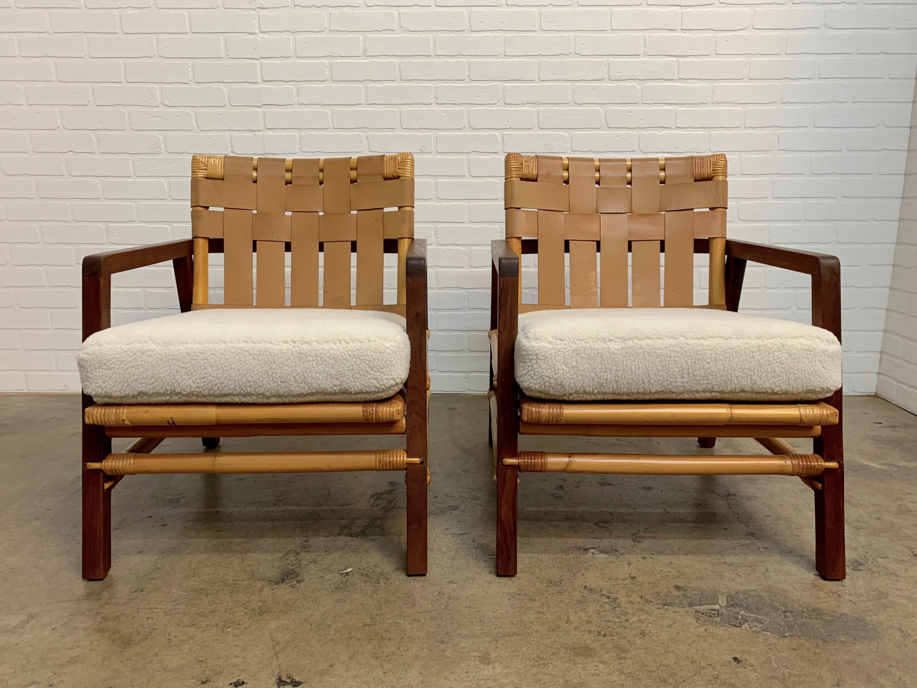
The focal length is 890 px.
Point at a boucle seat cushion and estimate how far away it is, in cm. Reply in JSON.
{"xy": [672, 355], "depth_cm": 165.7}
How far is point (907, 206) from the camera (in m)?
2.876
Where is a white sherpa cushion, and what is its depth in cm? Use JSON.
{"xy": [248, 358], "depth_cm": 164.7}
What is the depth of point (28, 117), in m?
2.884
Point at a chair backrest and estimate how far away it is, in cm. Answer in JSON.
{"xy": [301, 228], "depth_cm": 220.2}
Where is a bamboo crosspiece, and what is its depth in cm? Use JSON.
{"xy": [670, 462], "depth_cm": 173.7}
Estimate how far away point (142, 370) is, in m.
1.639
